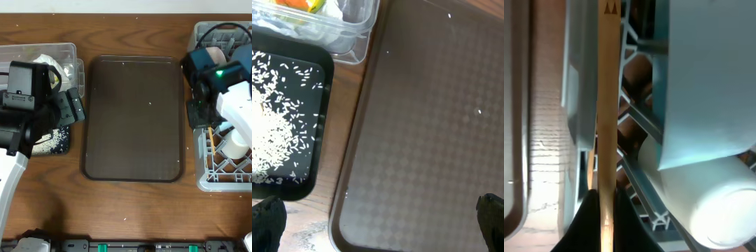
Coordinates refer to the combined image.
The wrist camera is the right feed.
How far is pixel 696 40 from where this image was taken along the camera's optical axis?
81mm

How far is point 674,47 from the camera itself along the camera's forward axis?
7.9cm

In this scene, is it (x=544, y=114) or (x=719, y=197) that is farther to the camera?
(x=544, y=114)

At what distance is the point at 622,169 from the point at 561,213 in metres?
0.08

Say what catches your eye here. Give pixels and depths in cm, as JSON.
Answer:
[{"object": "pale blue bowl", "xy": [722, 77], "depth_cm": 8.6}, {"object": "white cup", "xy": [722, 205], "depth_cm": 14.3}, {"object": "chopsticks", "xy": [605, 105], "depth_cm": 8.4}]

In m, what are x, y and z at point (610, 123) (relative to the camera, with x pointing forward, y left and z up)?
(0.086, 0.008, 0.001)

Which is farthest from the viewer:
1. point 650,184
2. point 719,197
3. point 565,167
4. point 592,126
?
point 565,167

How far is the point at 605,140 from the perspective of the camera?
87mm

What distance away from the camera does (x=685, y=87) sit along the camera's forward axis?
8.3cm

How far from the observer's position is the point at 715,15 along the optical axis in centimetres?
8.2

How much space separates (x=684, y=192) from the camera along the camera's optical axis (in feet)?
0.50

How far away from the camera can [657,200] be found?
16.3 cm

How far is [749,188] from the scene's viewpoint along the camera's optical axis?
14.5 centimetres

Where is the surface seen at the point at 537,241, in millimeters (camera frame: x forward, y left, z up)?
(244, 104, -130)

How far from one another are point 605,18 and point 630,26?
114 mm

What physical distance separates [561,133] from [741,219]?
6.05 inches

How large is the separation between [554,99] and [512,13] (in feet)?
0.24

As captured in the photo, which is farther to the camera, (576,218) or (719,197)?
(719,197)
